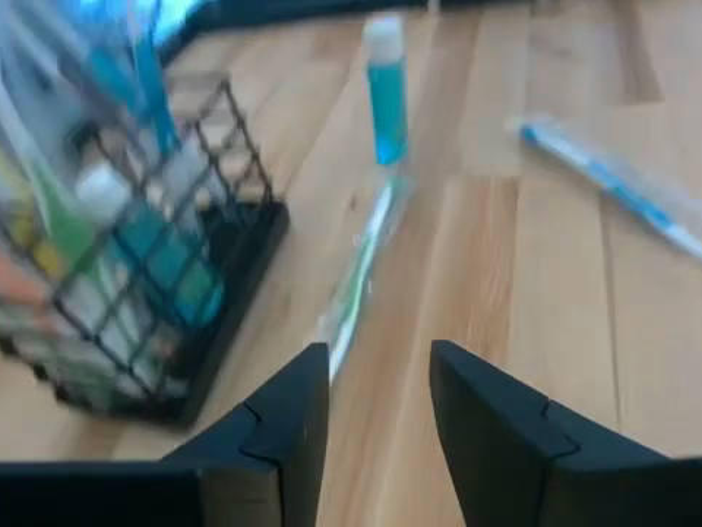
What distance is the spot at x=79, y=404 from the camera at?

8.9 inches.

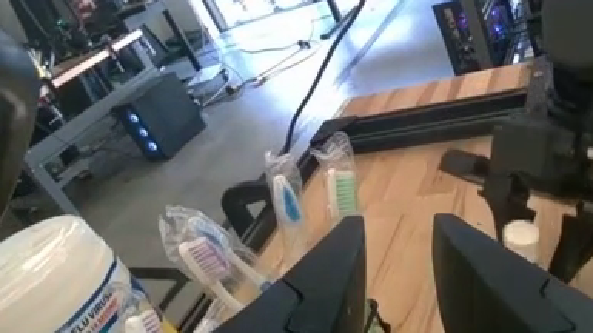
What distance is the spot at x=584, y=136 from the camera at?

11.7 inches.

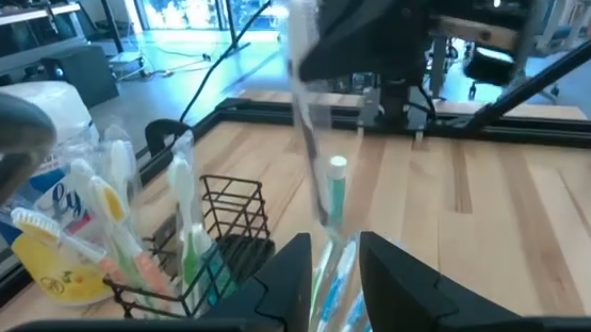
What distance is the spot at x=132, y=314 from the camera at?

11.5 inches.

